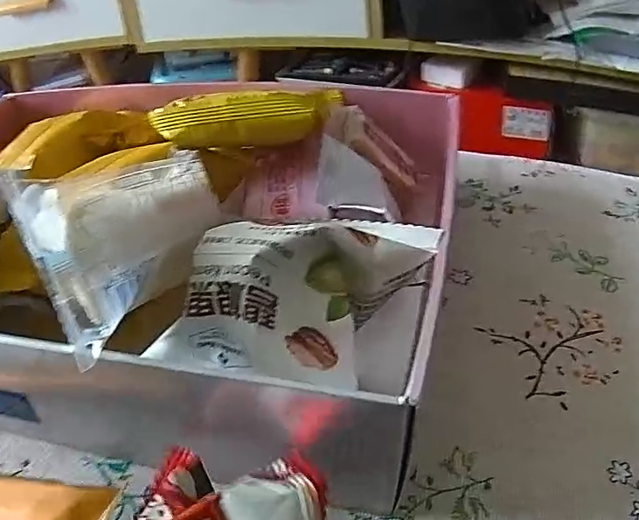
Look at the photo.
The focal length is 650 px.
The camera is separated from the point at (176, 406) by 16.1 centimetres.
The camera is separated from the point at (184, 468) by 12.2 centimetres.
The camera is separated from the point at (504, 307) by 24.3 centimetres.
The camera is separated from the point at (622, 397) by 20.4 centimetres.
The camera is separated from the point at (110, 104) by 33.6 centimetres.
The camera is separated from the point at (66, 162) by 28.3 centimetres.
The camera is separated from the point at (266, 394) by 15.1 centimetres.
